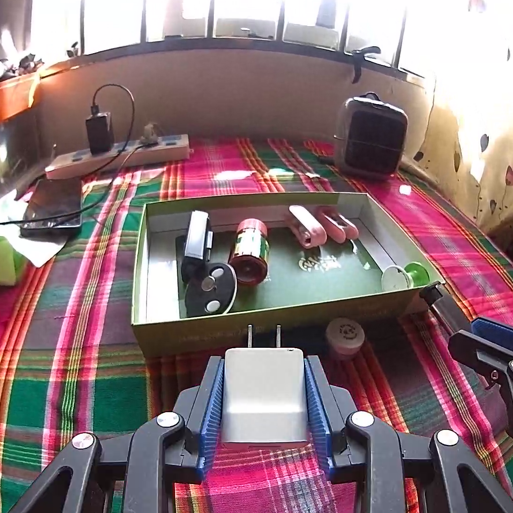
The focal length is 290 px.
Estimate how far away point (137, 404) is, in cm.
15.5
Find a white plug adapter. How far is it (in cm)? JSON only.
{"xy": [263, 396], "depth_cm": 10.1}
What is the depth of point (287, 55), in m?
0.440
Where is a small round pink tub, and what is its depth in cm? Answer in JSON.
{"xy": [345, 337], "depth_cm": 18.3}
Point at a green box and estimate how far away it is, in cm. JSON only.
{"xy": [216, 332], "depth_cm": 17.3}
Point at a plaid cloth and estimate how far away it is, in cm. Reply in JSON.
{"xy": [29, 393], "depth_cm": 14.3}
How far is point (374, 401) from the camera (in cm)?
17.0
